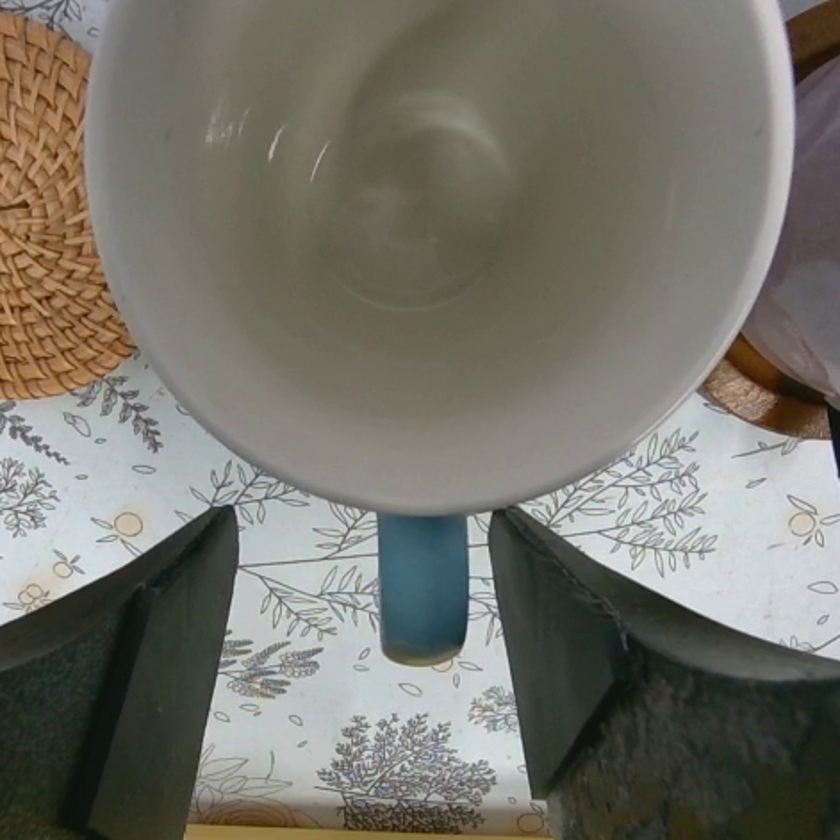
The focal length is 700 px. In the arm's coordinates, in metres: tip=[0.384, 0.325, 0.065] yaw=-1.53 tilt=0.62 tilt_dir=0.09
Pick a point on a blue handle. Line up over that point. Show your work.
Blue handle: at (425, 580)
Spot straight below the gripper: (373, 452)
Error right in the image ≈ 0.011 m
Error up in the image ≈ 0.010 m, after correcting for the viewing angle (in raw pixels, the point is below the landing spot)
Image right, in the arm's axes = (cos(yaw), sin(yaw)) = (cos(-1.53), sin(-1.53)) = (0.041, -0.999)
Image up, in the arm's axes = (-sin(yaw), cos(yaw)) = (0.999, 0.041)
Move = error right × image right + error up × image up = 0.011 × (0.041, -0.999) + 0.010 × (0.999, 0.041) = (0.010, -0.011) m
New position = tip + move = (0.384, 0.325) + (0.010, -0.011) = (0.394, 0.314) m
Distance to move = √(0.010² + (-0.011)²) = 0.015 m
Already lined up (within 0.02 m)? 0.015 < 0.02, so yes
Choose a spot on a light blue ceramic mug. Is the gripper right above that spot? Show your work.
Light blue ceramic mug: at (428, 248)
Spot straight below the gripper: (373, 452)
Error right in the image ≈ 0.014 m
Error up in the image ≈ 0.056 m
Image right, in the arm's axes = (cos(yaw), sin(yaw)) = (cos(-1.53), sin(-1.53)) = (0.041, -0.999)
Image up, in the arm's axes = (-sin(yaw), cos(yaw)) = (0.999, 0.041)
Move = error right × image right + error up × image up = 0.014 × (0.041, -0.999) + 0.056 × (0.999, 0.041) = (0.057, -0.012) m
New position = tip + move = (0.384, 0.325) + (0.057, -0.012) = (0.441, 0.313) m
Distance to move = √(0.057² + (-0.012)²) = 0.058 m
Lined up (within 0.02 m)? 0.058 ≥ 0.02, so no
